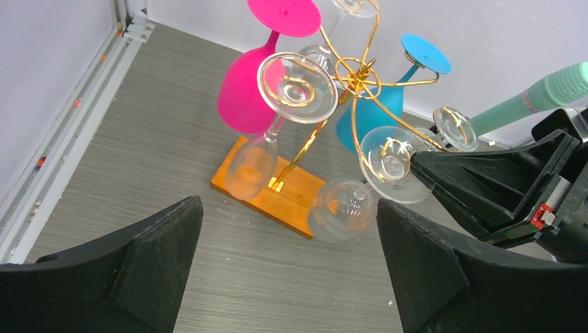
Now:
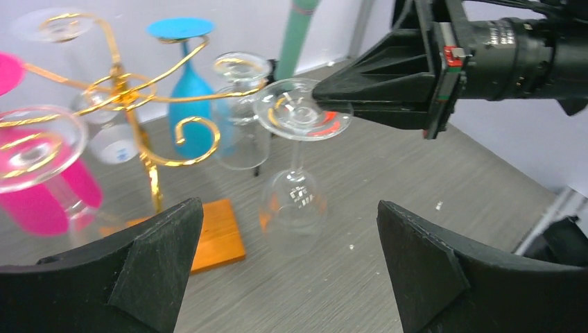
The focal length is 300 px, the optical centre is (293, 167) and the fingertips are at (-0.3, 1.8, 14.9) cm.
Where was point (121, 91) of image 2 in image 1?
[359, 78]
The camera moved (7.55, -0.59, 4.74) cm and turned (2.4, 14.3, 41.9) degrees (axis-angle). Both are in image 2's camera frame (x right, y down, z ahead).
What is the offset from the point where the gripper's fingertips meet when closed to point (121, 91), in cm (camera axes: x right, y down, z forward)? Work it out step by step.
Match in image 1: (359, 78)
Lens distortion: small
With the camera's turn undone = (359, 78) rotated by (-2.4, -14.3, -41.9) degrees = (218, 95)
Shift in x = 218 - 121 = 97 px
Pixels from centre = 218 - 293 = -75 px
Depth = (focal length × move right - pixels from centre × move ahead) / shift = (300 × 7.55 - (-75) × 4.74) / 97 = (2265 - (-355.5)) / 97 = 2620.5 / 97 = 27.0 cm
Right of the camera ≈ -15.7 cm
Down from the camera ≈ -6.8 cm
Offset = (right, down, depth) - fingertips = (-15.7, -6.8, 27.0) - (-0.3, 1.8, 14.9) = (-15.4, -8.6, 12.1) cm
If I closed now, would that point be between the fingertips? no
